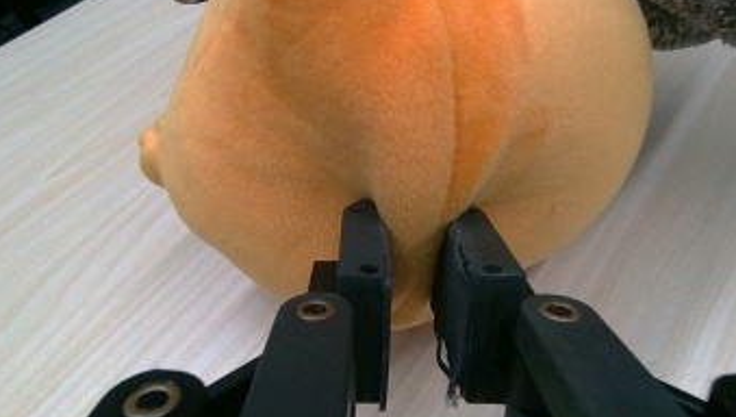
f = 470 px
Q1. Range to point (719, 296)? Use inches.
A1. about 6.2 inches

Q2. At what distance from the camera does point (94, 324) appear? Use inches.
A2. about 7.2 inches

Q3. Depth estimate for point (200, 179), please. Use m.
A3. about 0.116 meters

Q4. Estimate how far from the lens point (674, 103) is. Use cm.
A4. about 21.4 centimeters

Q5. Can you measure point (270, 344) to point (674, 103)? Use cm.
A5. about 22.5 centimeters

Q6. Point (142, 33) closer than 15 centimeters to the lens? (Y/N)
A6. N

